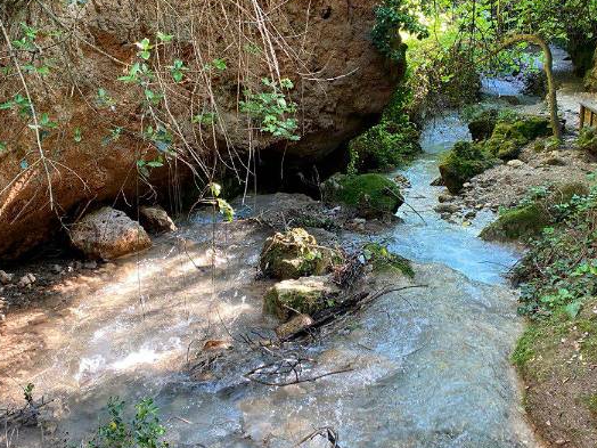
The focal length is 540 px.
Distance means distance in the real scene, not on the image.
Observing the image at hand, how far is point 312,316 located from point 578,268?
256 cm

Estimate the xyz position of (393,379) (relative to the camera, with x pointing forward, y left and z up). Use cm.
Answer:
(430, -76, -124)

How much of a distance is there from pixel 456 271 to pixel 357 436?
289 centimetres

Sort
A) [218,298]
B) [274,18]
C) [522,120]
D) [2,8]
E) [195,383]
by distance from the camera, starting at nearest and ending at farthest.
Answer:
[2,8] → [195,383] → [218,298] → [274,18] → [522,120]

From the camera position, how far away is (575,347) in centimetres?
417

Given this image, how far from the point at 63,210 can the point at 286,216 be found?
2.97 m

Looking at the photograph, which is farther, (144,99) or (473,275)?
(473,275)

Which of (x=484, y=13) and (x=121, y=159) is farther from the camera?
(x=484, y=13)

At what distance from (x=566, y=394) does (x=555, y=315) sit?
3.35 ft

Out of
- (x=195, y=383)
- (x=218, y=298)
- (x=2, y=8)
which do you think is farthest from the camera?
(x=218, y=298)

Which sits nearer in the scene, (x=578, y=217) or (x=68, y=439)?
(x=68, y=439)

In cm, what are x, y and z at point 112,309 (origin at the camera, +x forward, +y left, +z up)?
(554, 188, -87)

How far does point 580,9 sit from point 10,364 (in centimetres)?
966

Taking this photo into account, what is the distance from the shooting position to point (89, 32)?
17.4 feet

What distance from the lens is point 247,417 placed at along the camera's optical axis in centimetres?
394

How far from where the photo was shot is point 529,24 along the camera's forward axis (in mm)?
9672

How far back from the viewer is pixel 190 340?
16.3ft

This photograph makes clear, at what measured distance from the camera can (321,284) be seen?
18.1 ft

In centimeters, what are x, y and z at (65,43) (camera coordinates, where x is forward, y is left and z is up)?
(386, 162, 126)

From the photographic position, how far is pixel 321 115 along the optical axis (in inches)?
342

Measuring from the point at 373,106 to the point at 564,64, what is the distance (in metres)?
14.9

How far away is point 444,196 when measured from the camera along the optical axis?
975cm

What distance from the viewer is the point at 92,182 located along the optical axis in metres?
6.47
